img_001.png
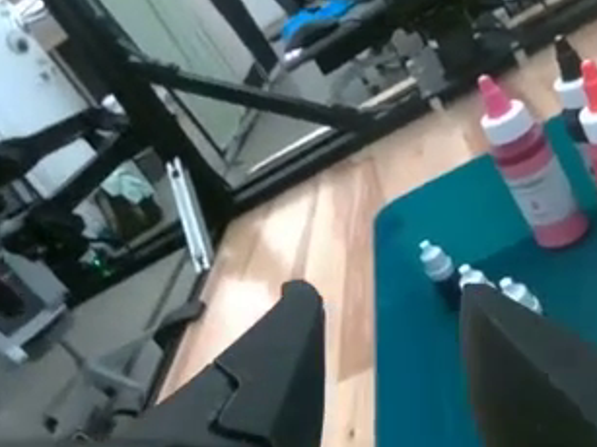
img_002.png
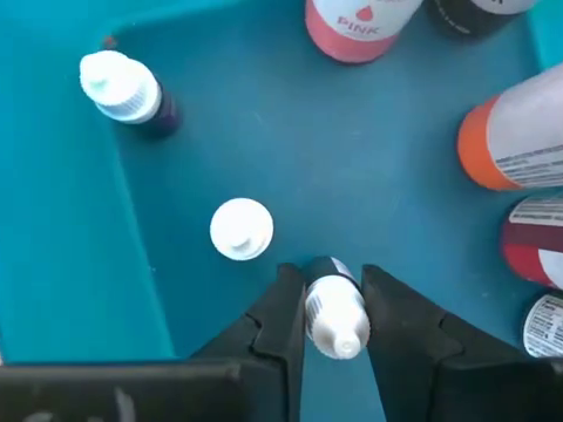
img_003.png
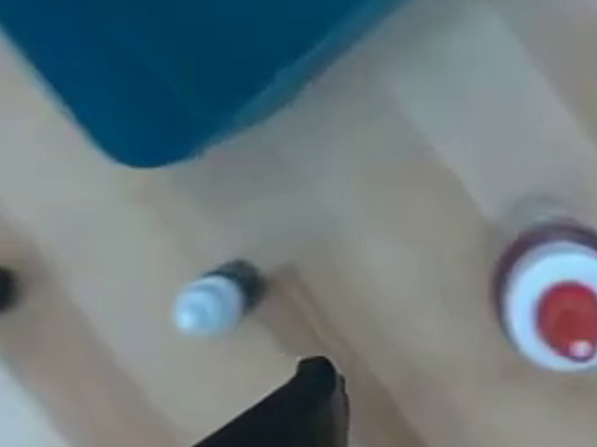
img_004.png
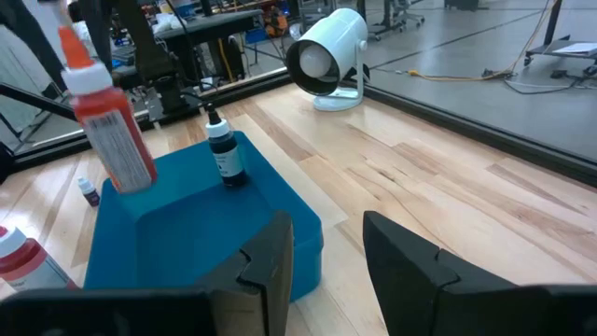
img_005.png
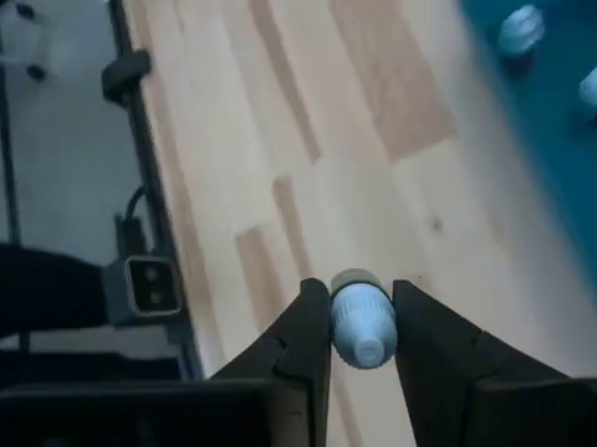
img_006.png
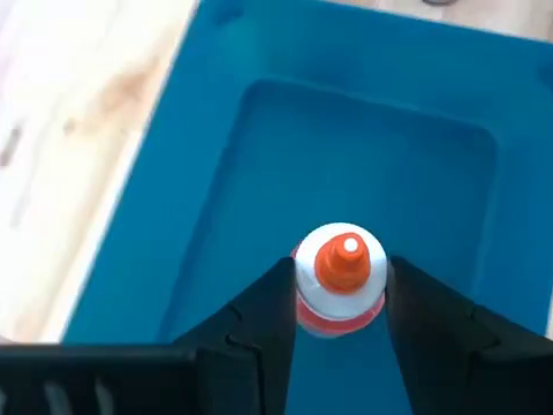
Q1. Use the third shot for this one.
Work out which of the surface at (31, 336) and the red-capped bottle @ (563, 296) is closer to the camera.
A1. The red-capped bottle @ (563, 296) is closest.

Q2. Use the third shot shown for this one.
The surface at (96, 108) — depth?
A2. I'd say 21.8 centimeters.

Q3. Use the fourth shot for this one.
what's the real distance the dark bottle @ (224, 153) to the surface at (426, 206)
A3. ~25.5 centimeters

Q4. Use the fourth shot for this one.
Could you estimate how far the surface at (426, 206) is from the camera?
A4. Looks like 33.7 centimeters.

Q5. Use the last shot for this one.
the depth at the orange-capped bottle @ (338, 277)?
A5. 9.8 centimeters or so.

